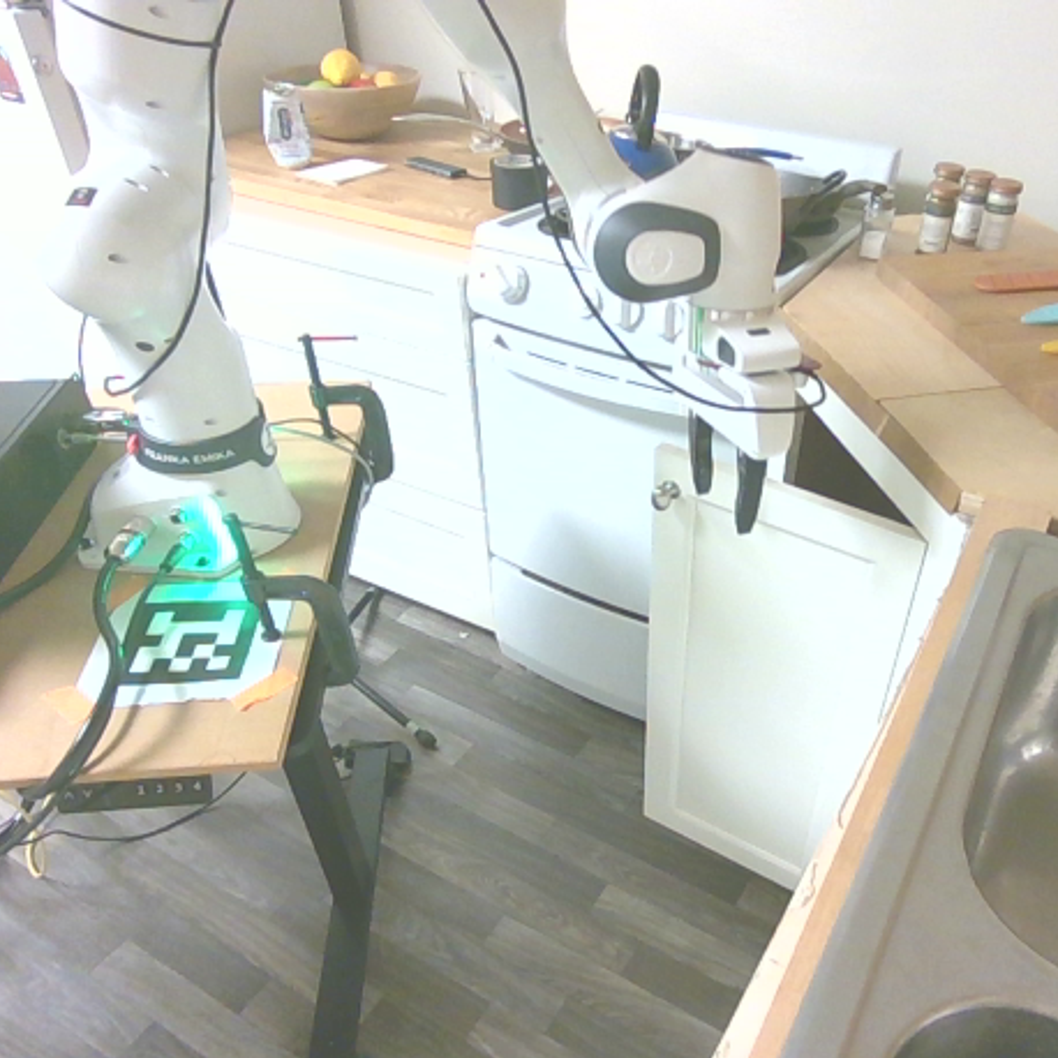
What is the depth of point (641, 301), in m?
0.802
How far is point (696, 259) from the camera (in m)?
0.781
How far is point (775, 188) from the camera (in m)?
0.793
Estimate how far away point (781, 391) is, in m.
0.818
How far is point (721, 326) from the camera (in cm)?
82.5
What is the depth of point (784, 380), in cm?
82.0
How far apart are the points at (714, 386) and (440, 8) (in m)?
0.390
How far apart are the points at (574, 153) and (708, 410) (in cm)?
26.9
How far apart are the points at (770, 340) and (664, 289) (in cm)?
10.6
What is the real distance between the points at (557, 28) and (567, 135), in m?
0.122
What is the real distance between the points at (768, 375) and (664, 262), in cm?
13.5
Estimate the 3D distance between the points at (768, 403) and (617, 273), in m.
0.173
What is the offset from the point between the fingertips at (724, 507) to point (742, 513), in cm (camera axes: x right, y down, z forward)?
1.5, 1.0, -4.9
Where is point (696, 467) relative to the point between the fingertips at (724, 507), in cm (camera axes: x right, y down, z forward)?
-2.9, -4.3, 1.7
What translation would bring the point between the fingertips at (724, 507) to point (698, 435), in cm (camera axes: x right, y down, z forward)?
-2.7, -7.6, -0.4
